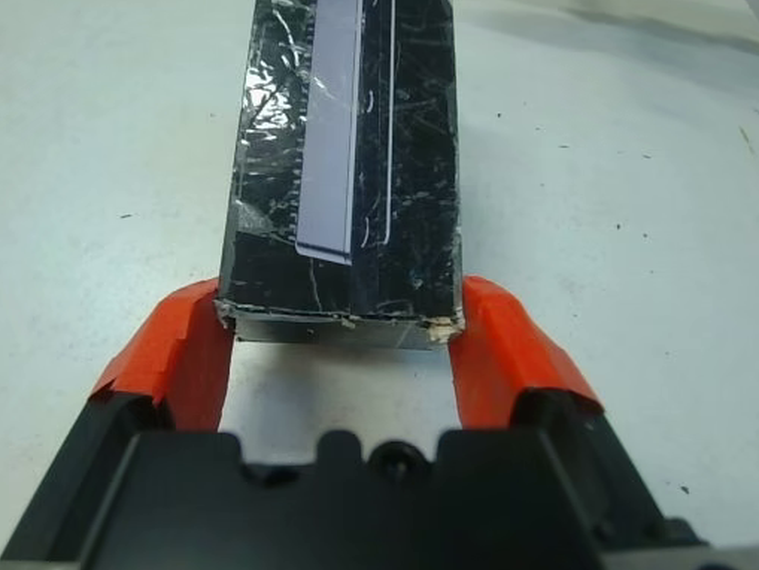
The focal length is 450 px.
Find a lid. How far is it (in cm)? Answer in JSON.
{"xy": [345, 152], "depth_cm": 11.2}
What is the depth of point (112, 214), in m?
0.162
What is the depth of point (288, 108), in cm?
11.5
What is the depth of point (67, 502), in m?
0.061
